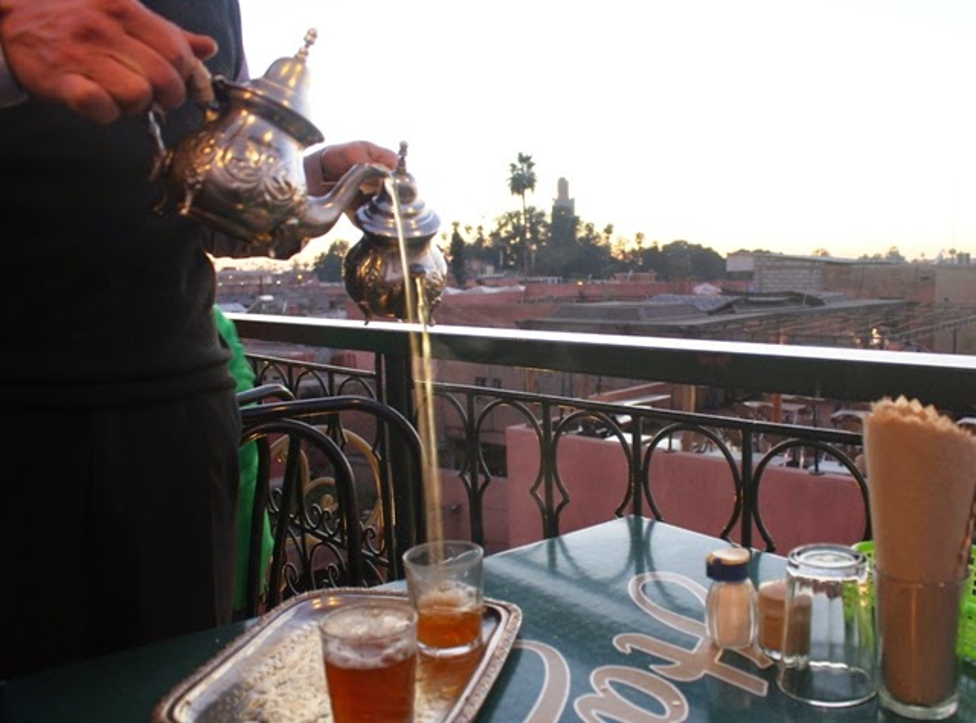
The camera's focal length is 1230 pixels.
Please work out how wide the clear drinking glass at pixel (828,627) is.
=> 0.065 meters
Compared to 0.05 meters, is the teapot lid at pixel (407,208) wider? Reply YES or NO.
=> YES
How wide is the salt shaker at pixel (731,600) where the fingers would close on it?
=> 0.040 meters
Say which is nearer to the lens: the silver teapot at pixel (256,162) or the teapot lid at pixel (407,208).
=> the silver teapot
Measure the width of the glass of amber tea at pixel (446,595) from the image.
=> 0.056 meters
what's the real distance the clear drinking glass at pixel (828,627) to the salt shaker at pixel (731,600)
=> 0.089 meters
Tell me how long the glass of amber tea at pixel (446,595) is, end to end.
=> 0.090 meters
